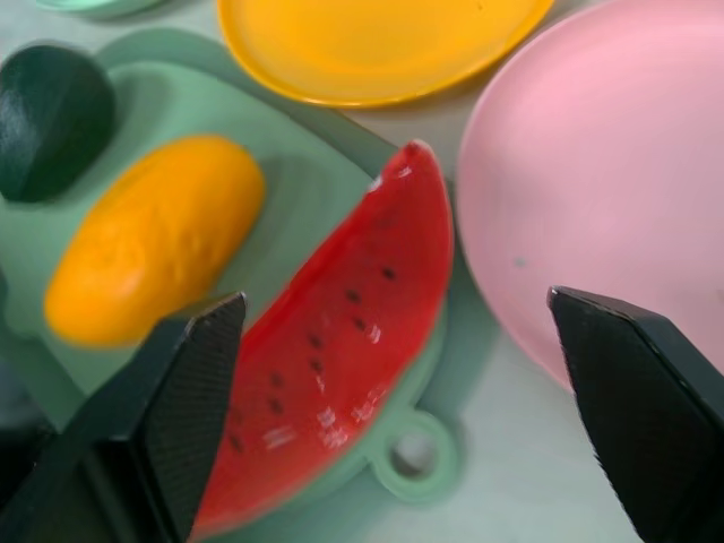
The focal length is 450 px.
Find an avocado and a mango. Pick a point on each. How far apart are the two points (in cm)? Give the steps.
Avocado: at (57, 96), depth ≈ 22.1 cm
Mango: at (149, 251), depth ≈ 17.0 cm
Gap in the image plane ≈ 10.7 cm
Depth gap = 22.1 - 17.0 = 5.1 cm
Distance = √(gap in the image plane² + depth gap²) = √(10.7² + 5.1²) = 11.9 cm
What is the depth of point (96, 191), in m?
0.247
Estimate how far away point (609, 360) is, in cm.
7.9
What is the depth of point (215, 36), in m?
0.268
